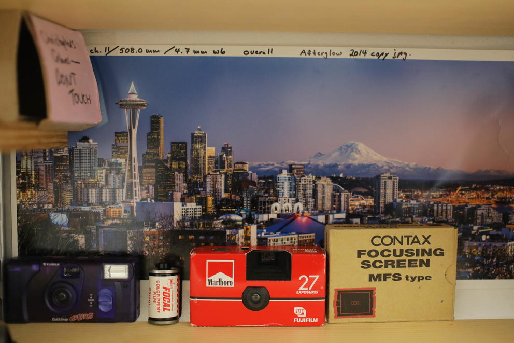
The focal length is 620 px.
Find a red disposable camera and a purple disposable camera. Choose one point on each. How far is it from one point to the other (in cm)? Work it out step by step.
Red disposable camera: at (257, 286), depth ≈ 49.0 cm
Purple disposable camera: at (71, 289), depth ≈ 50.1 cm
Gap in the image plane ≈ 14.9 cm
Depth gap = 50.1 - 49.0 = 1.1 cm
Distance = sqrt(gap in the image plane^2 + depth gap^2) = sqrt(14.9^2 + 1.1^2) = 14.9 cm
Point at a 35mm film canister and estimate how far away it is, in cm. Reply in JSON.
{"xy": [163, 295], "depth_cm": 49.8}
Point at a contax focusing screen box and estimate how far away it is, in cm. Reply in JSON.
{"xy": [390, 272], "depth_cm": 50.0}
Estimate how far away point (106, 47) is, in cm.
53.1
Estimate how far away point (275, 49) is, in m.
0.532
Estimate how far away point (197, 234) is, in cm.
53.7
